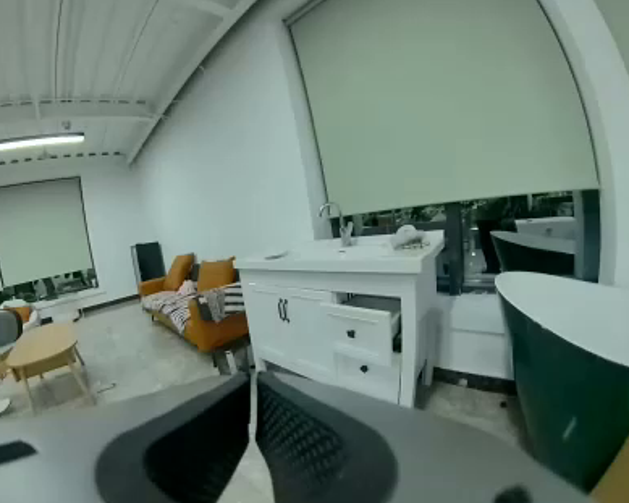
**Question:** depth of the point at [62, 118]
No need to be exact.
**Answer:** The camera is 168 centimeters from the point at [62, 118].

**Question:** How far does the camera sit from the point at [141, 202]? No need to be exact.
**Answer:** Its depth is about 395 centimeters.

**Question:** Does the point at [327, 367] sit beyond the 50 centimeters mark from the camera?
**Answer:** Yes

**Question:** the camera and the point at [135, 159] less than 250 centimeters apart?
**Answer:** No

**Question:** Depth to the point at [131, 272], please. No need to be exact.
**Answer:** Its depth is about 384 centimeters.

